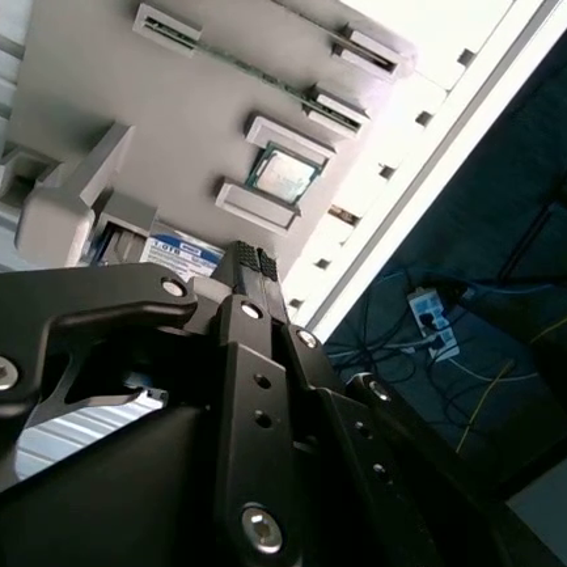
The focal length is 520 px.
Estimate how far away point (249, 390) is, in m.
0.092
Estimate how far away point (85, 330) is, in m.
0.094
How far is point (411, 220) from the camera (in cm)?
36.7
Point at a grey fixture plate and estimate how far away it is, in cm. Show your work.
Position in the image: (92, 75)
Endpoints: (26, 47), (328, 203)
Apparent size = sqrt((328 - 26)**2 + (203 - 47)**2) = 340 px
Real size ~ 21.7 cm
Distance from the camera = focal length * real size / apparent size = 520 * 21.7 / 340 = 33.2 cm
